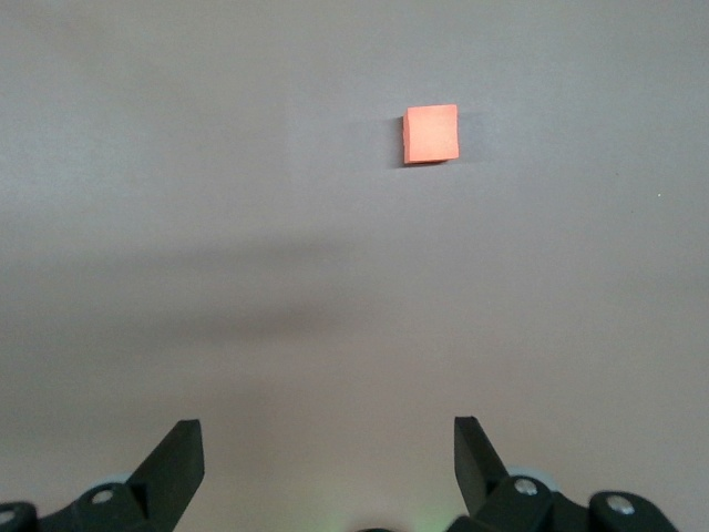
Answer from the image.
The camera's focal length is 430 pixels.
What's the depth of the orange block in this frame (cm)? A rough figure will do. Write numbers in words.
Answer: fifty-three centimetres
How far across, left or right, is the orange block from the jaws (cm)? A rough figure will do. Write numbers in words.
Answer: eleven centimetres to the right
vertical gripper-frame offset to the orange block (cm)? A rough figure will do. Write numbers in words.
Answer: nineteen centimetres up
